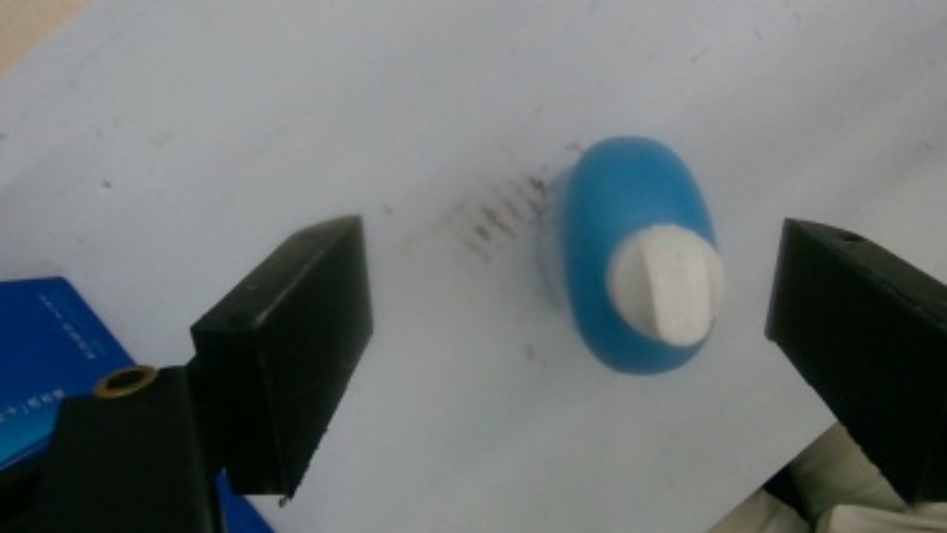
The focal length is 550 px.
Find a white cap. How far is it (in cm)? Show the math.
Location: (666, 272)
Endpoints: (612, 255), (719, 308)
Size in pixels = sqrt((719 - 612)^2 + (308 - 255)^2) = 119 px
True size: about 3.3 cm
Distance from the camera = focal length * true size / size in pixels = 550 * 3.3 / 119 = 15.3 cm
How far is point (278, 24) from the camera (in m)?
0.34
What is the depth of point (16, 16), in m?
0.35
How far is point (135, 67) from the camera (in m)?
0.34
